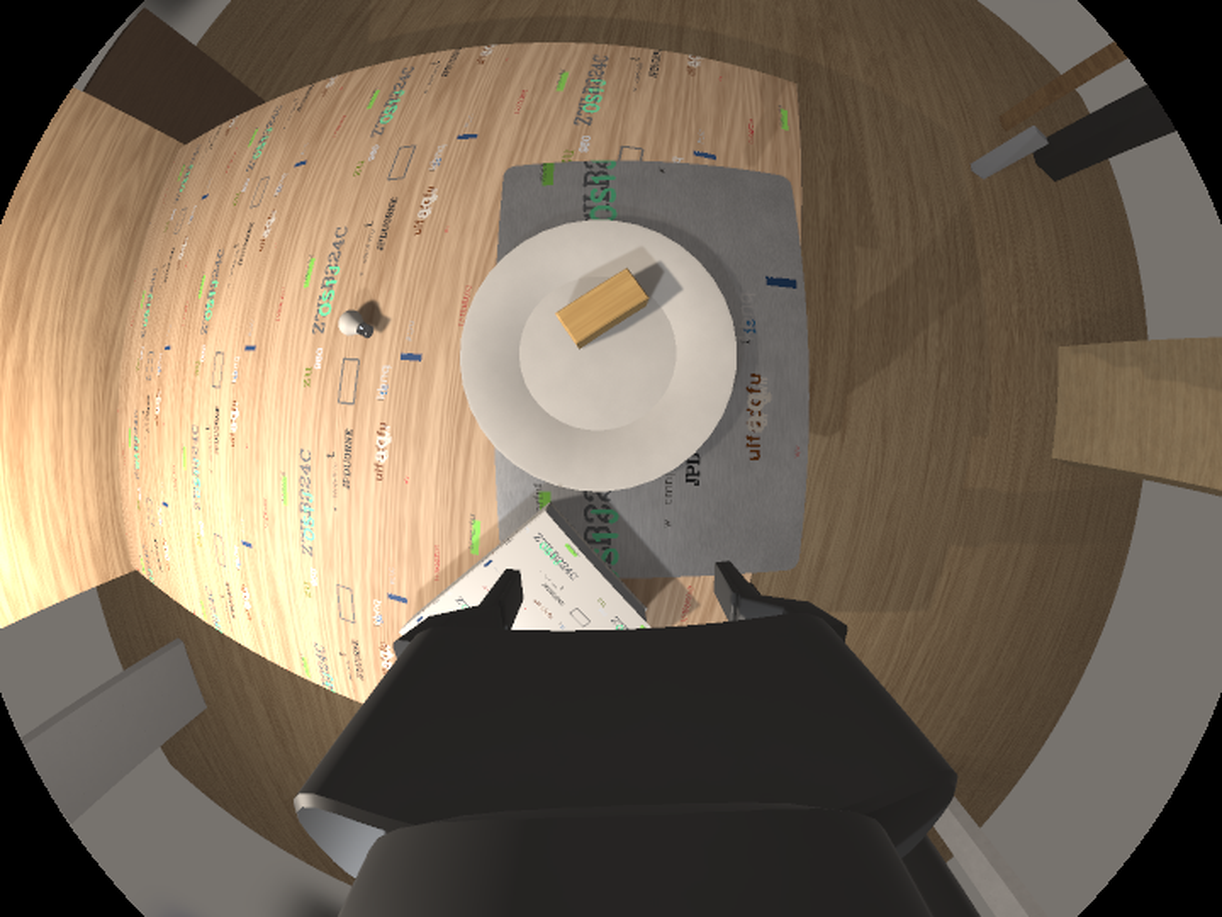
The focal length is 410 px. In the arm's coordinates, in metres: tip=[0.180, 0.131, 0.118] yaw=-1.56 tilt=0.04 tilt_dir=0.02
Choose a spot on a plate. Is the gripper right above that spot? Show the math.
Plate: at (615, 379)
Where the gripper would land: (614, 488)
Gap right in the image: about 0.004 m
Gap up in the image: about 0.086 m
Image right, in the arm's axes = (cos(yaw), sin(yaw)) = (cos(-1.56), sin(-1.56)) = (0.011, -1.000)
Image up, in the arm's axes = (-sin(yaw), cos(yaw)) = (1.000, 0.011)
Move = gap right * image right + gap up * image up = 0.004 * (0.011, -1.000) + 0.086 * (1.000, 0.011) = (0.086, -0.003) m
Goal = tip + move = (0.180, 0.131) + (0.086, -0.003) = (0.266, 0.128) m
Distance to move = sqrt(0.086^2 + (-0.003)^2) = 0.086 m
Lined up (within 0.02 m)? 0.086 >= 0.02, so no
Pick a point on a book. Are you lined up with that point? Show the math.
Book: at (547, 581)
Where the gripper would land: (614, 488)
Gap right in the image: about -0.056 m
Gap up in the image: about -0.070 m
Image right, in the arm's axes = (cos(yaw), sin(yaw)) = (cos(-1.56), sin(-1.56)) = (0.011, -1.000)
Image up, in the arm's axes = (-sin(yaw), cos(yaw)) = (1.000, 0.011)
Move = gap right * image right + gap up * image up = -0.056 * (0.011, -1.000) + (-0.070) * (1.000, 0.011) = (-0.071, 0.055) m
Goal = tip + move = (0.180, 0.131) + (-0.071, 0.055) = (0.109, 0.186) m
Distance to move = sqrt((-0.071)^2 + 0.055^2) = 0.090 m
Lined up (within 0.02 m)? 0.090 >= 0.02, so no
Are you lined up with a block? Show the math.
Block: at (603, 308)
Where the gripper would land: (614, 488)
Gap right in the image: about -0.003 m
Gap up in the image: about 0.137 m
Image right, in the arm's axes = (cos(yaw), sin(yaw)) = (cos(-1.56), sin(-1.56)) = (0.011, -1.000)
Image up, in the arm's axes = (-sin(yaw), cos(yaw)) = (1.000, 0.011)
Move = gap right * image right + gap up * image up = -0.003 * (0.011, -1.000) + 0.137 * (1.000, 0.011) = (0.137, 0.005) m
Goal = tip + move = (0.180, 0.131) + (0.137, 0.005) = (0.317, 0.136) m
Distance to move = sqrt(0.137^2 + 0.005^2) = 0.137 m
Lined up (within 0.02 m)? 0.137 >= 0.02, so no
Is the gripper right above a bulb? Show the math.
Bulb: at (353, 325)
Where the gripper would land: (614, 488)
Gap right in the image: about -0.226 m
Gap up in the image: about 0.152 m
Image right, in the arm's axes = (cos(yaw), sin(yaw)) = (cos(-1.56), sin(-1.56)) = (0.011, -1.000)
Image up, in the arm's axes = (-sin(yaw), cos(yaw)) = (1.000, 0.011)
Move = gap right * image right + gap up * image up = -0.226 * (0.011, -1.000) + 0.152 * (1.000, 0.011) = (0.150, 0.228) m
Goal = tip + move = (0.180, 0.131) + (0.150, 0.228) = (0.330, 0.359) m
Distance to move = sqrt(0.150^2 + 0.228^2) = 0.273 m
Lined up (within 0.02 m)? 0.273 >= 0.02, so no
